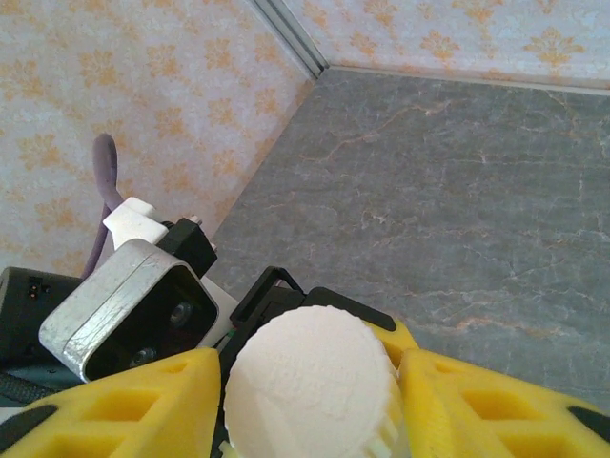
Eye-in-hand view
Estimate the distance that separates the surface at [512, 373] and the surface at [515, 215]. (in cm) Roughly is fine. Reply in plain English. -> Roughly 16 cm in a straight line.
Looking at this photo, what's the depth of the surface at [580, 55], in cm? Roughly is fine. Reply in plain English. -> The depth is 38 cm.
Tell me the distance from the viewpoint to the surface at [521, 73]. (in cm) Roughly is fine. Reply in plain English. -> 45 cm from the camera.
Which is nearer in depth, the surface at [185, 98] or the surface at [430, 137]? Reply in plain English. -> The surface at [430, 137] is nearer the lens.
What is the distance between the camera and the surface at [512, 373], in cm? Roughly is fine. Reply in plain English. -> About 33 cm.
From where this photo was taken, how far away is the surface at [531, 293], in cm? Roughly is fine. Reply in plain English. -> About 34 cm.
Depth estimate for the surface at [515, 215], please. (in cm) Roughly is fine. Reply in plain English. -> Its depth is about 38 cm.
